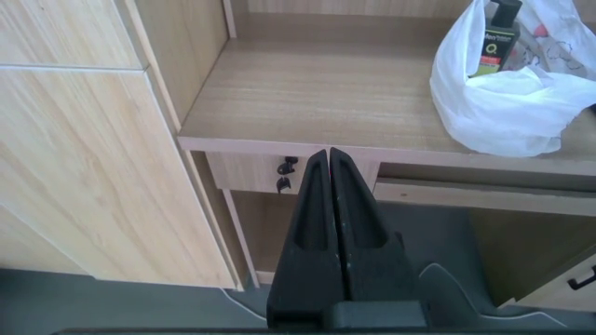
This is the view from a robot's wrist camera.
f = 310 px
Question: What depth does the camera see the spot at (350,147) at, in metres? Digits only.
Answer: 0.45

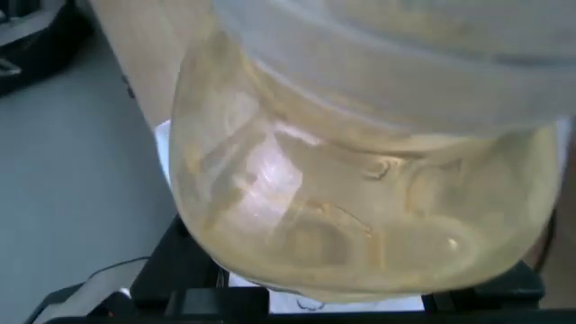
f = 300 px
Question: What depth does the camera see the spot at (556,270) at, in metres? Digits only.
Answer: 0.33

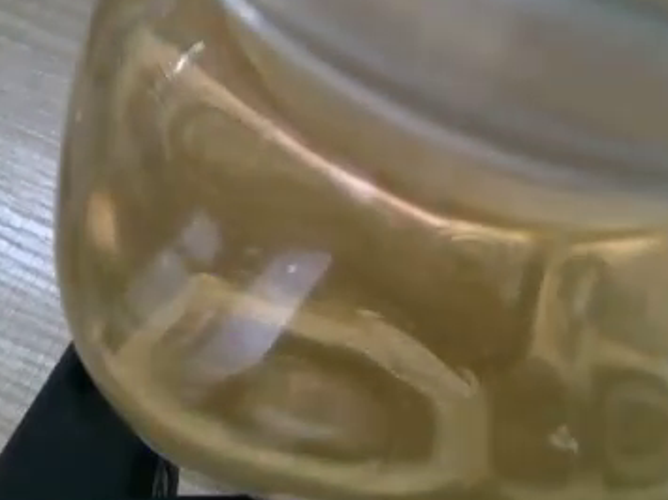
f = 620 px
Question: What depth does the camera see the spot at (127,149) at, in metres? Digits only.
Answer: 0.18

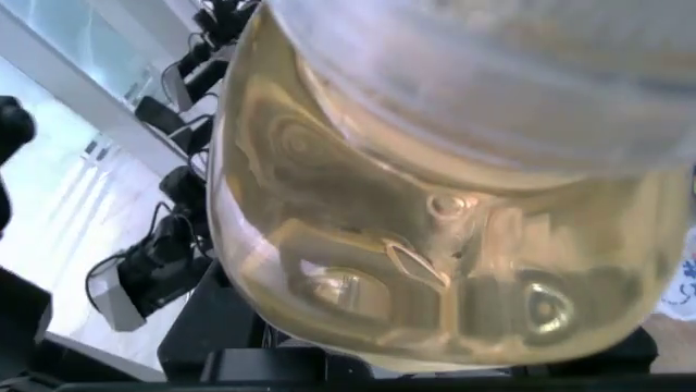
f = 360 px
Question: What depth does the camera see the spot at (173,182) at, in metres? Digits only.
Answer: 0.57

